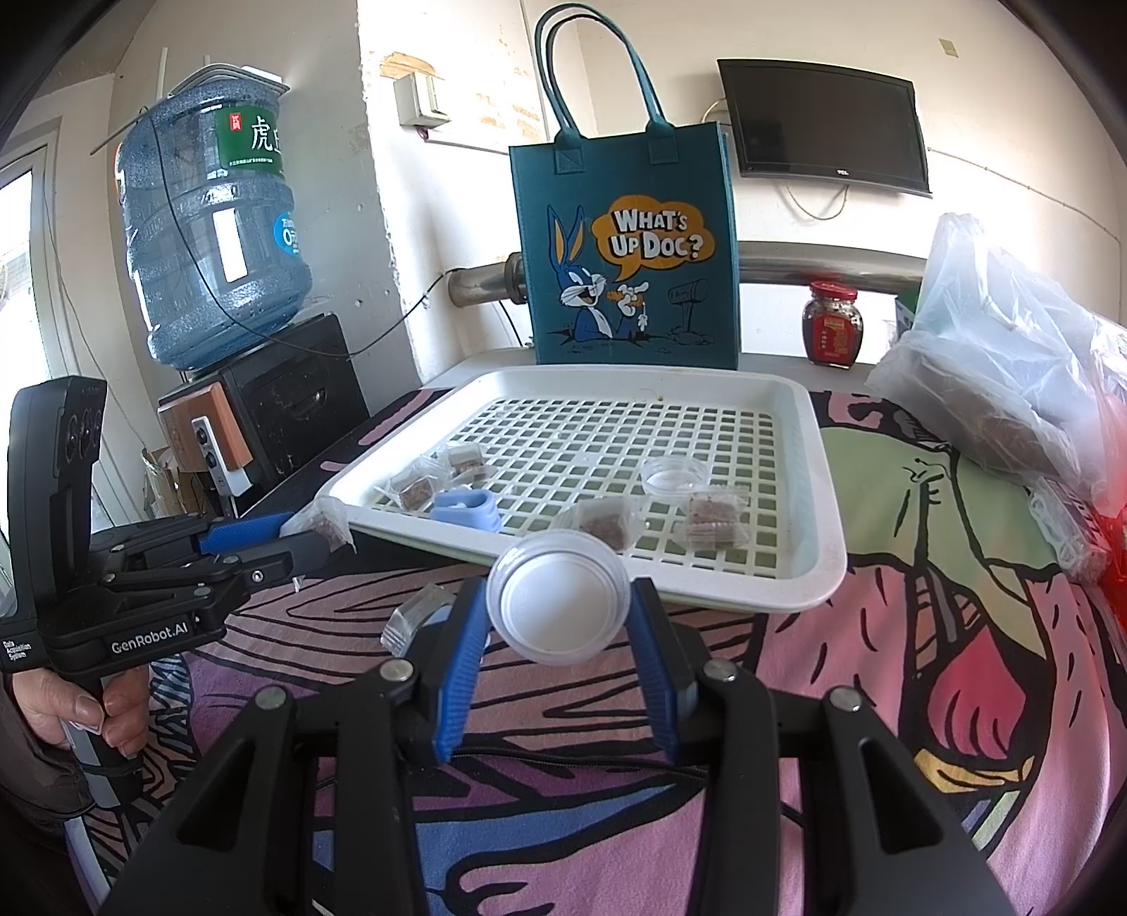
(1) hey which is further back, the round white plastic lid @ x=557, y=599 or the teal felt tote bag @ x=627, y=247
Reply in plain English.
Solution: Given the round white plastic lid @ x=557, y=599 and the teal felt tote bag @ x=627, y=247, the farther one from the lens is the teal felt tote bag.
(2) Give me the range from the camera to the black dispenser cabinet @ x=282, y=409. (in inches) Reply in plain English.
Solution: The z-distance from the camera to the black dispenser cabinet @ x=282, y=409 is 18in.
